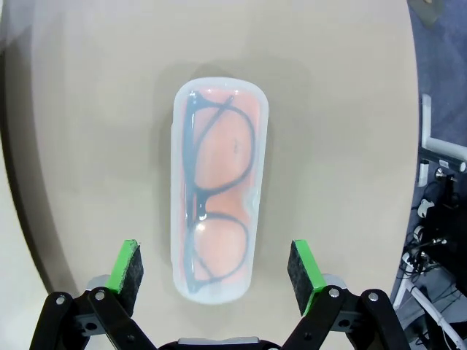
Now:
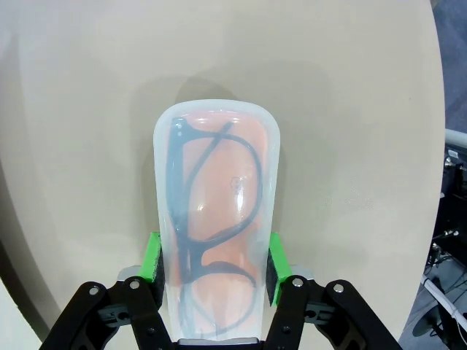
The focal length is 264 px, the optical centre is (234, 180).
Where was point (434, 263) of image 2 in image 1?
[422, 271]
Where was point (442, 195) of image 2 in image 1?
[431, 203]
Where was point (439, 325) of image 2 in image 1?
[425, 334]
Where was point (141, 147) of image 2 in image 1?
[160, 116]
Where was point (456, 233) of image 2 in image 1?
[444, 242]
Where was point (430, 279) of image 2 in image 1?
[418, 287]
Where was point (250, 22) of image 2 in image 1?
[254, 24]
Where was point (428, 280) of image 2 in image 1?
[416, 288]
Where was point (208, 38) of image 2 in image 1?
[220, 34]
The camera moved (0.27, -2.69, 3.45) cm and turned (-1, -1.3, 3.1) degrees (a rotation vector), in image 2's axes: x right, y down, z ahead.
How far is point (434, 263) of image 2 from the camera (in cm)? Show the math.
In image 1: (422, 271)
Lens distortion: too large to triangulate
Depth by eye ≈ 126.1 cm
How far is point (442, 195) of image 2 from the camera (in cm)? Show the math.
In image 1: (431, 203)
Lens distortion: too large to triangulate
Depth by eye ≈ 112.4 cm
